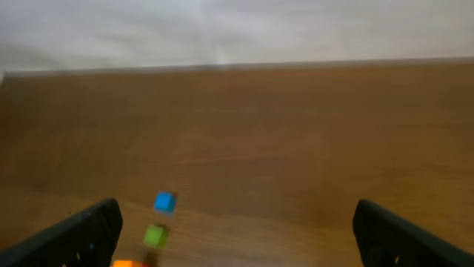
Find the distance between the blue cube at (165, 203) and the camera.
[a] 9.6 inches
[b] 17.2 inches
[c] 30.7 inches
b
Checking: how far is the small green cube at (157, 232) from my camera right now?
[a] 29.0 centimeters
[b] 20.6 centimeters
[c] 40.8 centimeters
c
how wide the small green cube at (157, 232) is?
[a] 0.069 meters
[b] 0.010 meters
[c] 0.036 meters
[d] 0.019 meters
c
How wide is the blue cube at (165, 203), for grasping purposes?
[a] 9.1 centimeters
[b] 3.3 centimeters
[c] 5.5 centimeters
b
